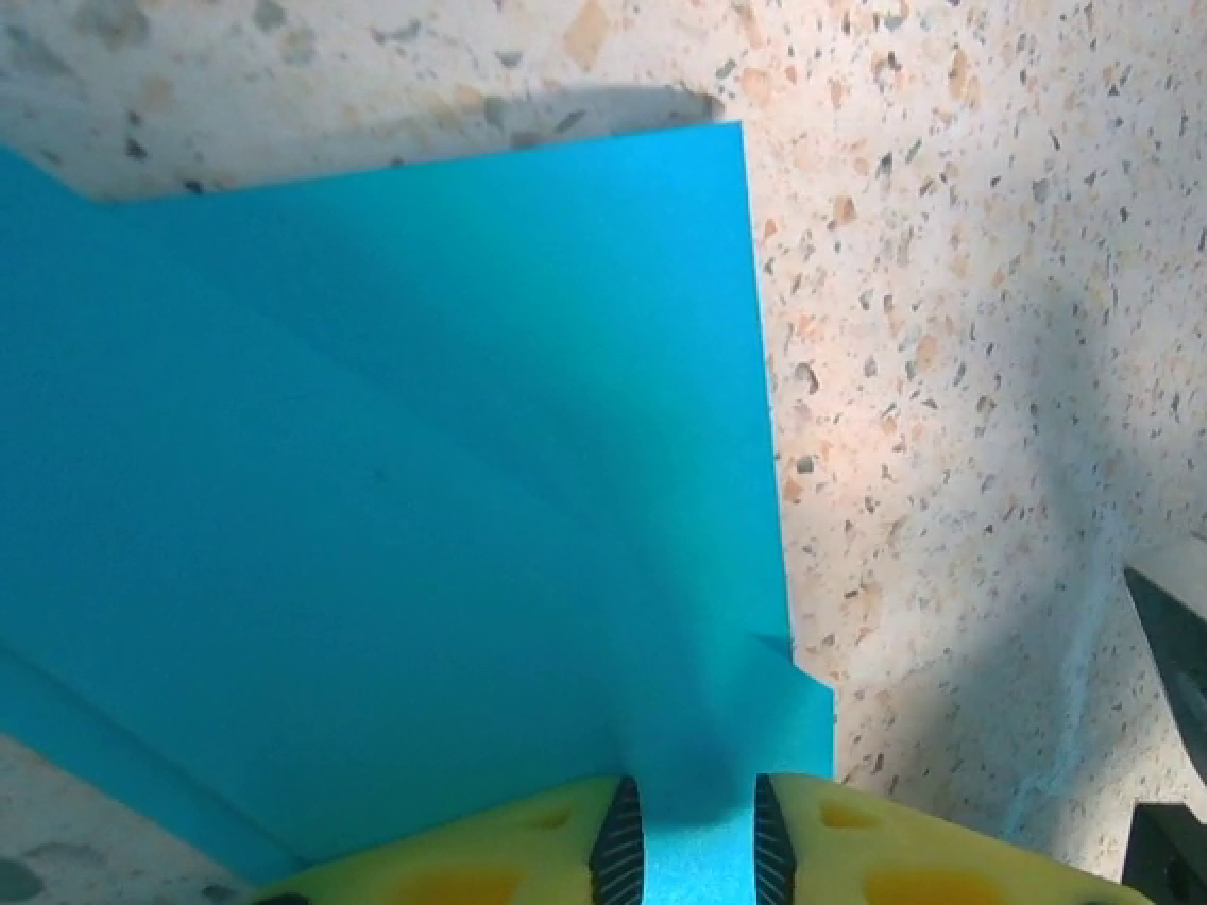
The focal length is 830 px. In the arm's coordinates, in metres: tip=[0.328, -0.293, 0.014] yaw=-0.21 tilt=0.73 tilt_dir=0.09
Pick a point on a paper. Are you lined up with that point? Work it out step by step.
Paper: pixel (428, 470)
Where the gripper would land, going straight down: (674, 800)
Offset right in the image ≈ -0.025 m
Offset up in the image ≈ 0.043 m
Image right, in the arm's axes = (cos(yaw), sin(yaw)) = (cos(-0.21), sin(-0.21)) = (0.978, -0.208)
Image up, in the arm's axes = (-sin(yaw), cos(yaw)) = (0.208, 0.978)
Move = offset right × image right + offset up × image up = -0.025 × (0.978, -0.208) + 0.043 × (0.208, 0.978) = (-0.016, 0.047) m
New position = tip + move = (0.328, -0.293) + (-0.016, 0.047) = (0.312, -0.246) m
Length of the move = √((-0.016)² + 0.047²) = 0.050 m
Lined up (within 0.02 m)? 0.050 ≥ 0.02, so no
